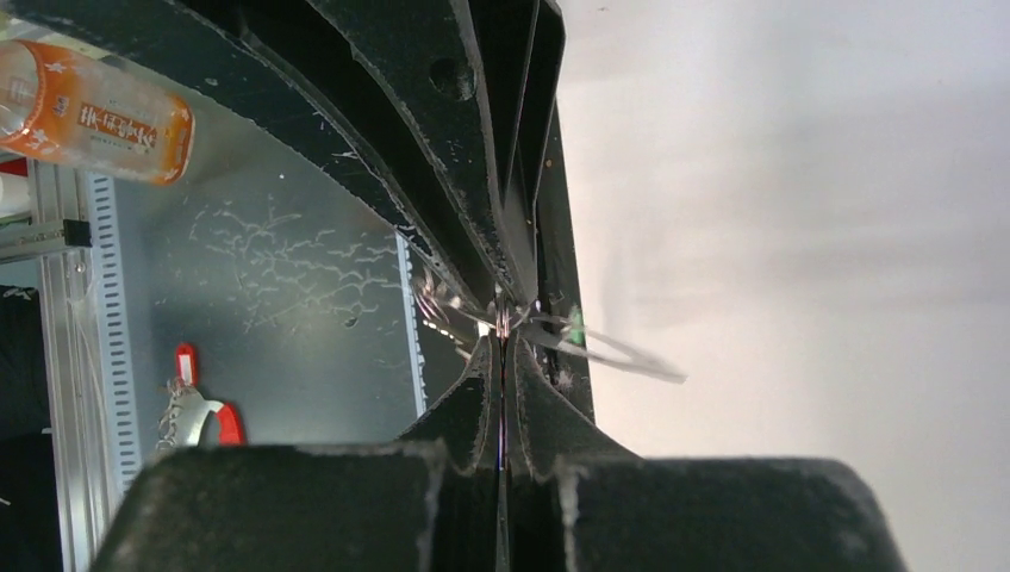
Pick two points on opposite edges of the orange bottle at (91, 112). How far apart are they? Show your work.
Real size ~ 9.1 cm
Endpoints: (79, 167), (103, 64)
Size in the image = sqrt((103 - 79)**2 + (167 - 64)**2) = 106 px
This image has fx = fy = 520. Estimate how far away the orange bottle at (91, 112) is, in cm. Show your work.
Distance from the camera = focal length * real size / size in the image = 520 * 9.1 / 106 = 44.6 cm
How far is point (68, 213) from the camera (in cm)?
58.5
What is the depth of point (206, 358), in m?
0.538
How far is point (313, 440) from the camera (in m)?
0.508
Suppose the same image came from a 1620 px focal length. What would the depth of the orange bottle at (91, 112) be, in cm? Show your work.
Distance from the camera = focal length * real size / size in the image = 1620 * 9.1 / 106 = 139.1 cm
